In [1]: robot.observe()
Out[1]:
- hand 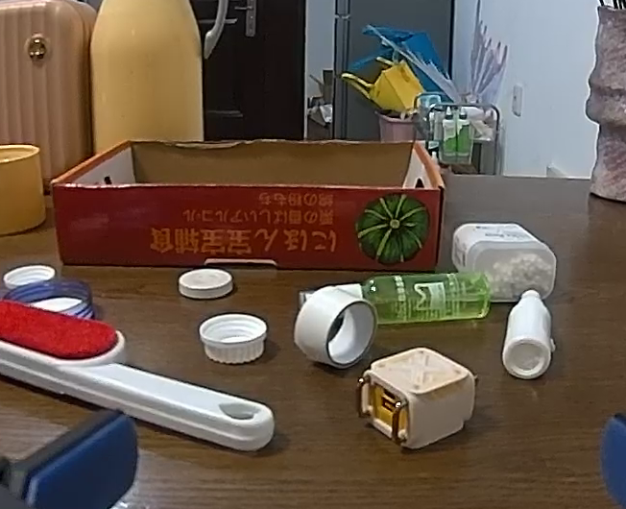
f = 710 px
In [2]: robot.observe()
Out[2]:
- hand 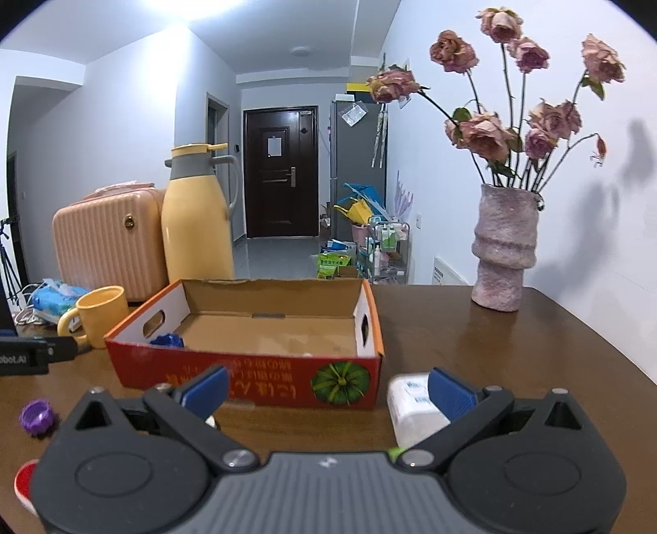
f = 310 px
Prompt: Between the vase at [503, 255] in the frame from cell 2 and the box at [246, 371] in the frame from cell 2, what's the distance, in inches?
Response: 18.8 inches.

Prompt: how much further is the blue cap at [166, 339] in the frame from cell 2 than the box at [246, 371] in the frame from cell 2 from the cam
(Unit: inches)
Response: 4.2 inches.

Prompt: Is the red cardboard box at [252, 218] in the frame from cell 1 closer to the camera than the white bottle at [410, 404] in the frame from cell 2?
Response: No.

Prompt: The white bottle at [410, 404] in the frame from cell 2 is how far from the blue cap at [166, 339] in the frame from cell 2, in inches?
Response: 13.7 inches.

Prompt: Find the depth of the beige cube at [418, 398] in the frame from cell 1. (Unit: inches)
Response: 13.3 inches.

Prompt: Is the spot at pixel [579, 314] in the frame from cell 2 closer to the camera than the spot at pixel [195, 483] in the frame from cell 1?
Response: No.

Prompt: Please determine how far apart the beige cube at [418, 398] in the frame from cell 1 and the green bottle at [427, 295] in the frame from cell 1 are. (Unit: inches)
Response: 5.9 inches.

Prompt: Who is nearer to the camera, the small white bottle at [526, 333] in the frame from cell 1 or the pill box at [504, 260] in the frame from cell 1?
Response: The small white bottle.

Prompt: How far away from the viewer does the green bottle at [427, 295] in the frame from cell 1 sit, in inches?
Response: 18.9 inches.

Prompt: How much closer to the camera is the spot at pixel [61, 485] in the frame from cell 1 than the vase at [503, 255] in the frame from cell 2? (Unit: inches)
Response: 15.5 inches.

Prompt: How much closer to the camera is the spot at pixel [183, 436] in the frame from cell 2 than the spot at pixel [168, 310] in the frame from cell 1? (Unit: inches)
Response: 18.0 inches.

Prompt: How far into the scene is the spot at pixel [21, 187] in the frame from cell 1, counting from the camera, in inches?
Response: 27.2 inches.

